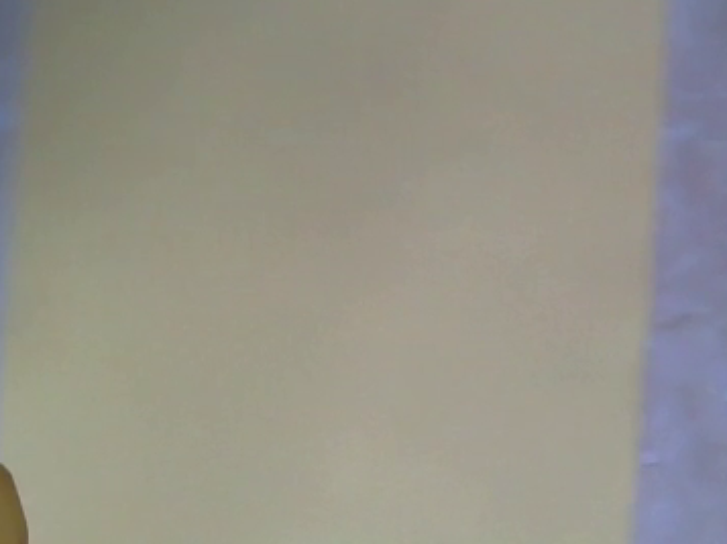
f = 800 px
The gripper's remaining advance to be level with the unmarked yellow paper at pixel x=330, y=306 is 9 centimetres.
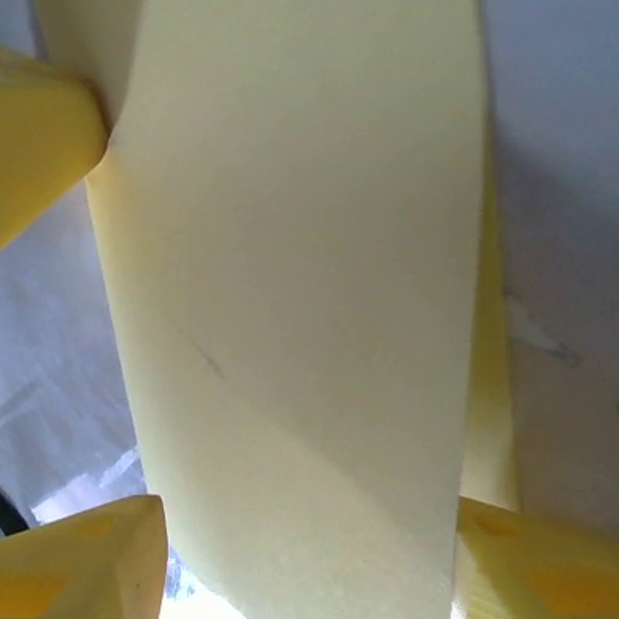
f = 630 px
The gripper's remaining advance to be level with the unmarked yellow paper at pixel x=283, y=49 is 2 centimetres.
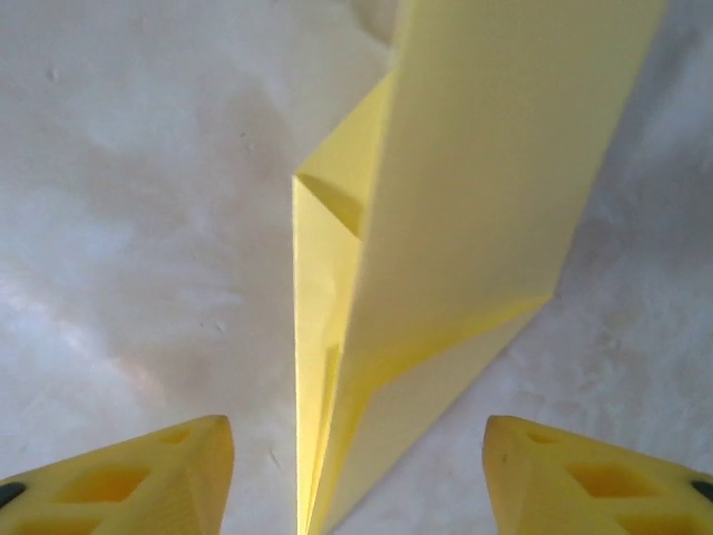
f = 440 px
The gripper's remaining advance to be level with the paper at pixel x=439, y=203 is 6 centimetres.
